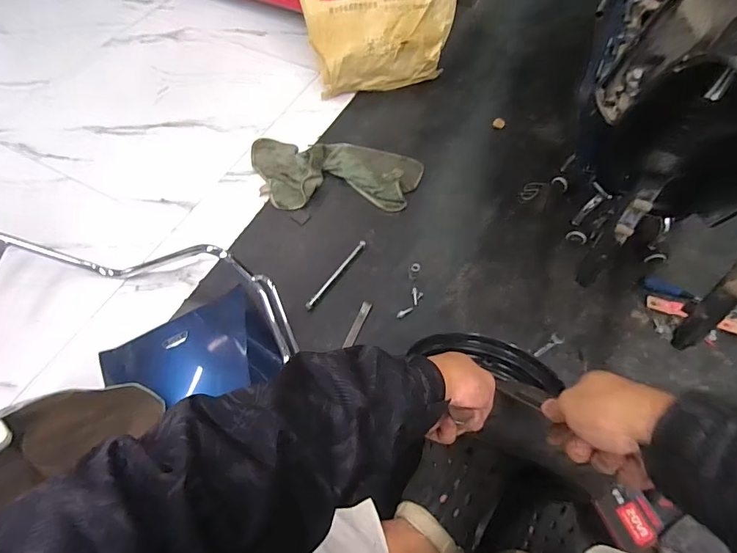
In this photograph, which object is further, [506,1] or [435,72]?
[506,1]

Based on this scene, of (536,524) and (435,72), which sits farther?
(435,72)

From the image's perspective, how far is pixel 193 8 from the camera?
5.108 feet

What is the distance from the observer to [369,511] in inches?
21.70

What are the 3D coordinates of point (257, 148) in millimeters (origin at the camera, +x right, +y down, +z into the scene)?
(-332, -381, 1205)

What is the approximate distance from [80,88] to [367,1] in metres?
0.946

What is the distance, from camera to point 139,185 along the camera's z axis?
1145 millimetres

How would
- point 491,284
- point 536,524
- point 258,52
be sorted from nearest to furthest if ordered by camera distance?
point 536,524
point 491,284
point 258,52

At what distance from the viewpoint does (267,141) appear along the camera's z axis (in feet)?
3.961

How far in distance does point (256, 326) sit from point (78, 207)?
0.633 metres

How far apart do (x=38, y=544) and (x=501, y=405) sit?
0.455 m

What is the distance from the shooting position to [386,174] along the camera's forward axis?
1.177 metres

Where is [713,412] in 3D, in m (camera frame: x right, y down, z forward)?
(0.211, 0.084, 0.273)

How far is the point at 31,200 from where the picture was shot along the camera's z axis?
1.051 m

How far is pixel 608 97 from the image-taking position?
2.644 feet

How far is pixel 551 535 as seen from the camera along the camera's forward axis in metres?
0.718

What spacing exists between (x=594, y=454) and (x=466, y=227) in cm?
79.7

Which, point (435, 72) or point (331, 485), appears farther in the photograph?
point (435, 72)

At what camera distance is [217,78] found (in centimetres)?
141.4

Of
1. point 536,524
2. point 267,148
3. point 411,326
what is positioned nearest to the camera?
point 536,524

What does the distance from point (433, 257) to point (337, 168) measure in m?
0.368

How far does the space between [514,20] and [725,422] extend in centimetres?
176.1

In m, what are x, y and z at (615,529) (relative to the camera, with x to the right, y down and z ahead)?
(0.411, 0.424, 0.731)
